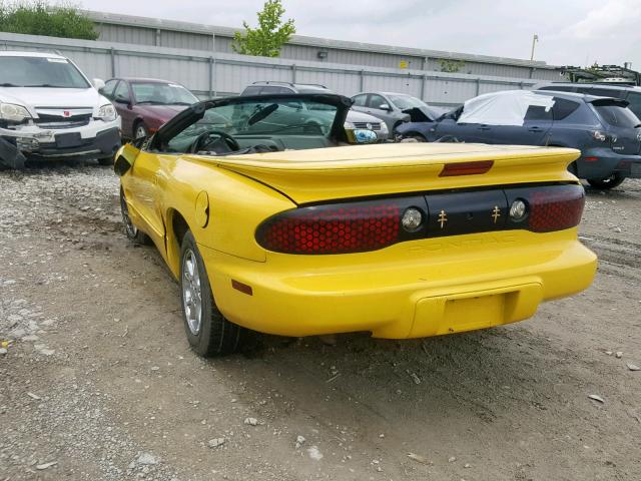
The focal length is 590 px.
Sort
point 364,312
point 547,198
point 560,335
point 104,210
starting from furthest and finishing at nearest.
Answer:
point 104,210 > point 560,335 > point 547,198 > point 364,312

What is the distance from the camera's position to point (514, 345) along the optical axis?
357 cm

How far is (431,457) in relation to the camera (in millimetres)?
2459

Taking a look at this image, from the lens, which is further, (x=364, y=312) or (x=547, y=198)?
(x=547, y=198)

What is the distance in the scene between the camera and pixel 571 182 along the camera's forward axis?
2.98 meters

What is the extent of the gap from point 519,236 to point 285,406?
137 centimetres

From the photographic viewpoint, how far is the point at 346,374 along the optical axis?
3.14 metres

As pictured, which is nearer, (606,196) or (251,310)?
(251,310)

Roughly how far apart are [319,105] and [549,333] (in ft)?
7.16

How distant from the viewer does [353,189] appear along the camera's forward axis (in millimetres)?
2465

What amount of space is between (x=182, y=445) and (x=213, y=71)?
2106cm

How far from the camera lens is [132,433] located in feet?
8.44

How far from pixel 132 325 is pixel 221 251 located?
4.49 ft

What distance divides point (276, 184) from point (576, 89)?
36.8 feet

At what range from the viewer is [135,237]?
5512 millimetres

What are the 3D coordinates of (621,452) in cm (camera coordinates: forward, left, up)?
(251, -129, -91)

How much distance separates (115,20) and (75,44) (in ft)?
52.2

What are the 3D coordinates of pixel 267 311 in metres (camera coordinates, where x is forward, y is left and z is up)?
(2.45, 0.22, -0.29)

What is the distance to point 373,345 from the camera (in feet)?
11.4

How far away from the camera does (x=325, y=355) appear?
132 inches

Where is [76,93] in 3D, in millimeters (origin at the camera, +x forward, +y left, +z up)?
(9375, 3895, 2343)

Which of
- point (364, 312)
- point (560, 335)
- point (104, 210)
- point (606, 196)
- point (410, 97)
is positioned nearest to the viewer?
point (364, 312)

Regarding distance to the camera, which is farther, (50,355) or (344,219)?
(50,355)
